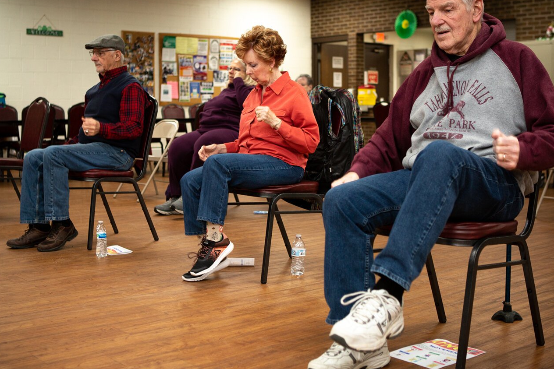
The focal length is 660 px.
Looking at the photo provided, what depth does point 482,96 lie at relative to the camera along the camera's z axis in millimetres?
2005

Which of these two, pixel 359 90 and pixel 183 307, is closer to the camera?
pixel 183 307

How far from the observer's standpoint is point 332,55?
12984 millimetres

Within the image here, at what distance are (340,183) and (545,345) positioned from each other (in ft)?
2.91

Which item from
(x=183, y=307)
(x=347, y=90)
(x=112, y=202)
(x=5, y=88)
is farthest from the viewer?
(x=5, y=88)

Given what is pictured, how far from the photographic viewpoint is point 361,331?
171 centimetres

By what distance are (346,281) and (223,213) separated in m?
1.15

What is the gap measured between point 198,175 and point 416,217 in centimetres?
150

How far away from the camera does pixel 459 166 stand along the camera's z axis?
1.78 meters

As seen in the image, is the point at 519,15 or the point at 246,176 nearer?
the point at 246,176

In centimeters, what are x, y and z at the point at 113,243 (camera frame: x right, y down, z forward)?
(-101, 36, 404)

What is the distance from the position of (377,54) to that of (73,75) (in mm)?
6468

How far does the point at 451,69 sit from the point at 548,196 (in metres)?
4.29

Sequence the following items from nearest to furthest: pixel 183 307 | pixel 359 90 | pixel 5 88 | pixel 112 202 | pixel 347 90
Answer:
1. pixel 183 307
2. pixel 347 90
3. pixel 112 202
4. pixel 5 88
5. pixel 359 90

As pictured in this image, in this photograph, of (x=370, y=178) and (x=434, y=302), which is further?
(x=434, y=302)

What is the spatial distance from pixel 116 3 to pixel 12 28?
1.74m

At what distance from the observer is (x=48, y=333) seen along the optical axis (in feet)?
7.48

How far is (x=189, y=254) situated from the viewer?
3.23 meters

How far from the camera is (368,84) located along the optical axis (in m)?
12.9

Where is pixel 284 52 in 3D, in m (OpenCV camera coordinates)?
(0.03, -0.64, 3.19)

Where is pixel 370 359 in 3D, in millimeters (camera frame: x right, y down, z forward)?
(273, 511, 1942)

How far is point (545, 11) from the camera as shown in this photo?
32.5 feet

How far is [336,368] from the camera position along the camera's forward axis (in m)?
1.85
